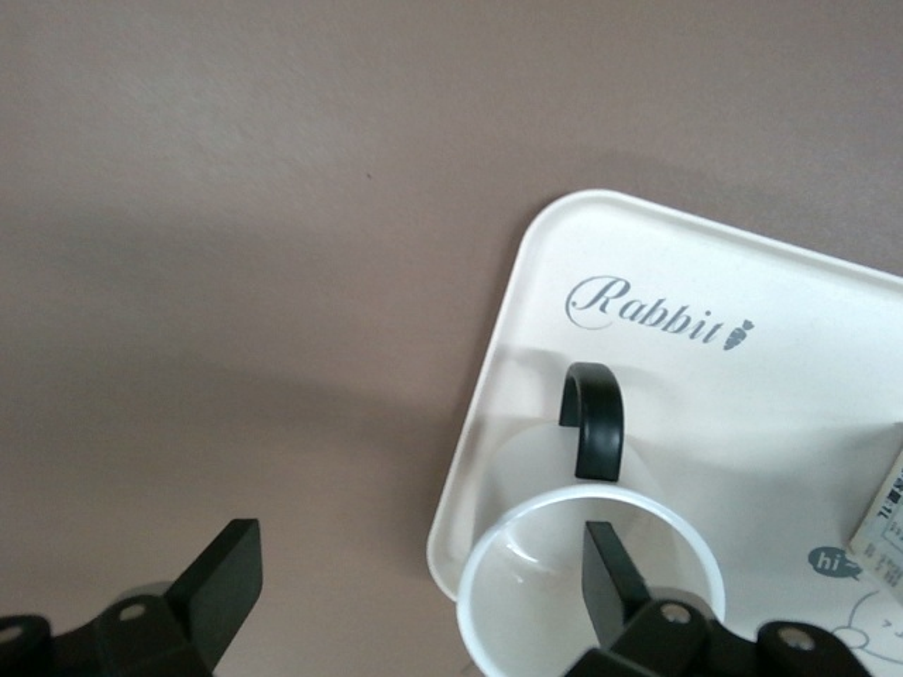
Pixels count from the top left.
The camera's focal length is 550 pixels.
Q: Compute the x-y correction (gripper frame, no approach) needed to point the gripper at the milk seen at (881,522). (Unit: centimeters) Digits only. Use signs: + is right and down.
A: 21.5, 3.2
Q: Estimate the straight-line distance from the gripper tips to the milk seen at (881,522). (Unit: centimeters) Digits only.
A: 23.7
